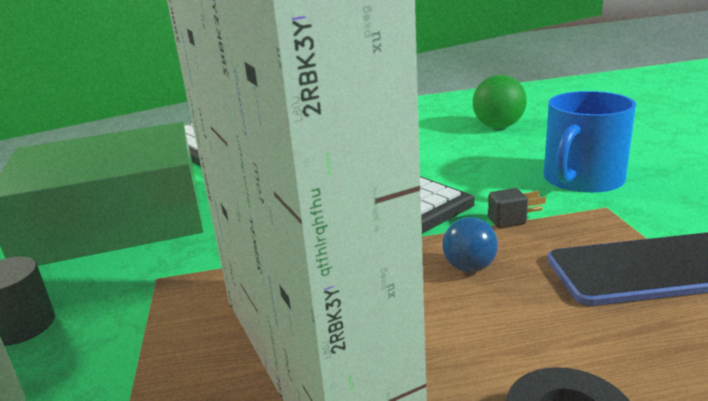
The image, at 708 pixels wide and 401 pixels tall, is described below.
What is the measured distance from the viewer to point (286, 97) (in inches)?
8.04

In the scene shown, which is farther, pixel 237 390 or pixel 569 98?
pixel 569 98

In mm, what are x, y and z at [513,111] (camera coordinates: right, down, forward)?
(193, -108, 721)

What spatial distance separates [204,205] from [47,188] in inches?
6.12

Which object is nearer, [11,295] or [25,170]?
[11,295]

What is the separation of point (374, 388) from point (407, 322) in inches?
1.40

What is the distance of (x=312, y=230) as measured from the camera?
0.23 metres

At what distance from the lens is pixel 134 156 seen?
0.56 meters

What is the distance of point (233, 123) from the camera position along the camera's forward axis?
0.936 feet

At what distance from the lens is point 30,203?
507 millimetres

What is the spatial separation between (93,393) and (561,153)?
42.1 cm

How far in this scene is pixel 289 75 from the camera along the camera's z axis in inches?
7.94

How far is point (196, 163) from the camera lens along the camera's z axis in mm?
715

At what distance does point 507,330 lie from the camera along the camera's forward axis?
40.1 centimetres

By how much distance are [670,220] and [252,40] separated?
17.28 inches

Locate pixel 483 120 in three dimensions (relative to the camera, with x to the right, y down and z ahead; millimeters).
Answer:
(162, -99, 741)

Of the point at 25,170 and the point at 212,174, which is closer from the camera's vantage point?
the point at 212,174
